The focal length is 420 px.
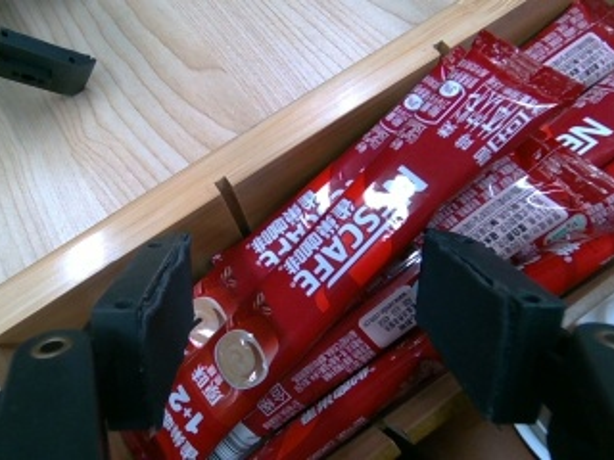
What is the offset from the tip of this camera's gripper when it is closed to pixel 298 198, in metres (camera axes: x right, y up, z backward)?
(-0.002, 0.015, -0.004)

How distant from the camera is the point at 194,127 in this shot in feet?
0.638

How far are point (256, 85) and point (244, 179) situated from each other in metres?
0.115

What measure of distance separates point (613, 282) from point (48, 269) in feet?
0.423

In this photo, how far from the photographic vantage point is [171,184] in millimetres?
102

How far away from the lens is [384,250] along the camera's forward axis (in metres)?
0.101

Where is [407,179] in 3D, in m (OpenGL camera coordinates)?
(0.024, 0.012, -0.102)

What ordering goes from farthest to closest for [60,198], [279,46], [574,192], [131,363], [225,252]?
[279,46], [60,198], [225,252], [574,192], [131,363]

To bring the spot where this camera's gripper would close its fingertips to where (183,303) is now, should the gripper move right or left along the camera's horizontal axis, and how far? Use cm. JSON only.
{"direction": "left", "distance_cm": 2.5}

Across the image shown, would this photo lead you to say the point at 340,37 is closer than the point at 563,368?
No

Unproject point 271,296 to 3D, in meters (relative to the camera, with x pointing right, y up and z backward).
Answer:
(-0.009, -0.017, -0.108)

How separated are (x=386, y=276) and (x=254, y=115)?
4.70 inches

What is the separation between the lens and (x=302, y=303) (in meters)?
0.104

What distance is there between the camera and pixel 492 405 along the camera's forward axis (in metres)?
0.068

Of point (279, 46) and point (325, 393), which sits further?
point (279, 46)

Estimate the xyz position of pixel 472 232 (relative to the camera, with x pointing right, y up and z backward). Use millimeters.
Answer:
(37, -1, -97)

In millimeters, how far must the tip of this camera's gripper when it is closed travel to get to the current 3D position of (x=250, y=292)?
18

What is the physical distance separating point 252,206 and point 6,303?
6.5cm

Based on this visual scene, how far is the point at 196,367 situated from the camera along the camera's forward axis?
0.364ft

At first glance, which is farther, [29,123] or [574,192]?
[29,123]

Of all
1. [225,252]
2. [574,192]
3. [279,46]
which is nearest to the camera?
[574,192]

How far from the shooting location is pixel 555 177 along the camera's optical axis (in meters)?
0.097

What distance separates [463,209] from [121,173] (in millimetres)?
152

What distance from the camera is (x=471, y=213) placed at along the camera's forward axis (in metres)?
0.099

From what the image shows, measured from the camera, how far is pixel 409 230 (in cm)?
10.0

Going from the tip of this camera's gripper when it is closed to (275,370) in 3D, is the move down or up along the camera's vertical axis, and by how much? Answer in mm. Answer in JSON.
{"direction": "down", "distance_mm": 29}

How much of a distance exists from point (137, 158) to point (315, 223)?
0.390 ft
